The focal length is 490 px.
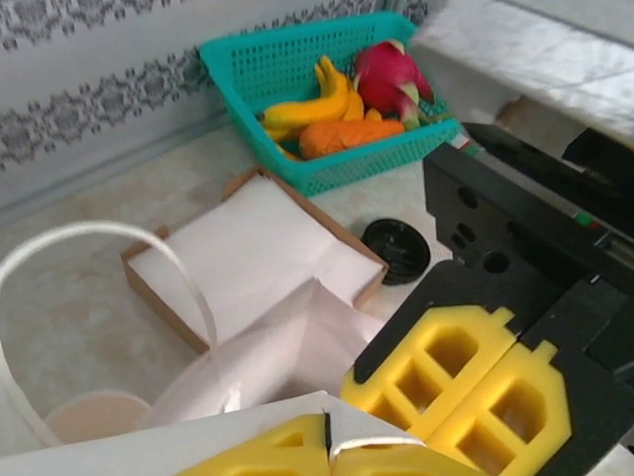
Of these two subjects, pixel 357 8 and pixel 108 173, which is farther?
pixel 357 8

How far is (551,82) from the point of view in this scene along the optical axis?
0.207 feet

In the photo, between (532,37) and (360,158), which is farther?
(360,158)

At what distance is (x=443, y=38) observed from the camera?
0.242 feet

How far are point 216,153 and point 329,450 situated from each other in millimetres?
653

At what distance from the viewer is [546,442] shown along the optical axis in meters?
0.089

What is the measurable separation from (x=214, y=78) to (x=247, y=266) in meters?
0.251

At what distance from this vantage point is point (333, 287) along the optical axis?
1.788ft

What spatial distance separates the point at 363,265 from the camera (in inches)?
22.01

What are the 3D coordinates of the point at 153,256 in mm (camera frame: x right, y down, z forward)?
(-174, 20, 523)

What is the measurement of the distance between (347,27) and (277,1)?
4.60 inches

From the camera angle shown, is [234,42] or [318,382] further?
[234,42]

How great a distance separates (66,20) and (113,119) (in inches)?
5.52

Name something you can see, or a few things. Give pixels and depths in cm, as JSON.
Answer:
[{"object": "round black lid", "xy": [396, 249], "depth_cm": 61.9}, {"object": "takeout coffee cup", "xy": [97, 416], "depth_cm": 31.8}, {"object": "brown cardboard carrier", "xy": [251, 255], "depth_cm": 55.5}]

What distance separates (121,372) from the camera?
0.487 m

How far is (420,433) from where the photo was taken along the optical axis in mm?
101

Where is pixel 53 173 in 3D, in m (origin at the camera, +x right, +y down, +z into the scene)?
(-0.334, -0.081, 0.627)

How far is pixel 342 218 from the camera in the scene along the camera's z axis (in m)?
0.658
